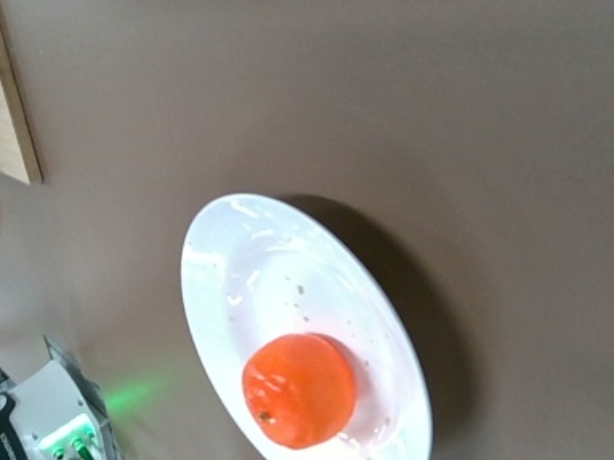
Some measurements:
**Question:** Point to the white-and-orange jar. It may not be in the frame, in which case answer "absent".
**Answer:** absent

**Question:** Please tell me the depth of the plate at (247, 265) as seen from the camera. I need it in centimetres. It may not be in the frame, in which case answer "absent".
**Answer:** approx. 41.8 centimetres

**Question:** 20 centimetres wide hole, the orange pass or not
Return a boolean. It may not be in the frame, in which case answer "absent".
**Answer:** true

